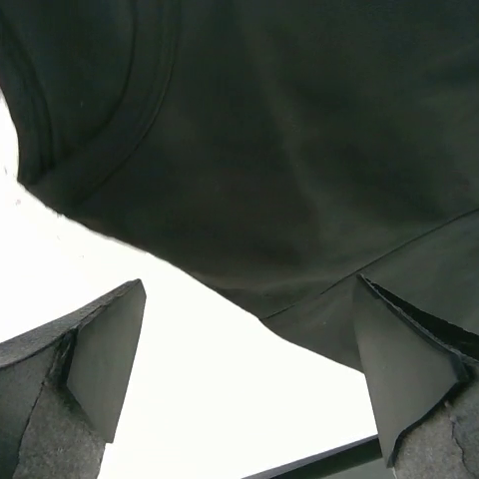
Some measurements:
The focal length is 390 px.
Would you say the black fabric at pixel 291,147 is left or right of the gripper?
Right.
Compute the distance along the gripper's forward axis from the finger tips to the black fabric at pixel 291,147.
5.3 cm.
